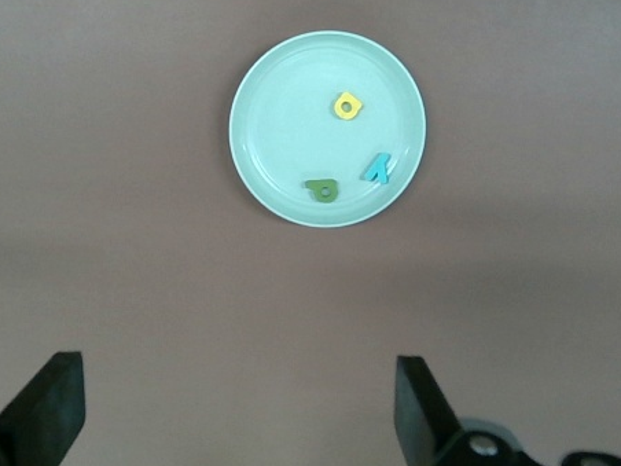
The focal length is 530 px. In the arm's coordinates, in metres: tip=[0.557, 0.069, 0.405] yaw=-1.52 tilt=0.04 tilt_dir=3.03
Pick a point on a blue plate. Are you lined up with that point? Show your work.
Blue plate: at (326, 161)
Where the gripper would land: (267, 172)
Error right in the image ~ 0.063 m
Error up in the image ~ 0.010 m
Image right, in the arm's axes = (cos(yaw), sin(yaw)) = (cos(-1.52), sin(-1.52)) = (0.051, -0.999)
Image up, in the arm's axes = (-sin(yaw), cos(yaw)) = (0.999, 0.051)
Move = error right * image right + error up * image up = 0.063 * (0.051, -0.999) + 0.010 * (0.999, 0.051) = (0.013, -0.062) m
Goal = tip + move = (0.557, 0.069) + (0.013, -0.062) = (0.570, 0.007) m
Distance to move = sqrt(0.013**2 + (-0.062)**2) = 0.063 m
Lined up (within 0.02 m)? 0.063 >= 0.02, so no
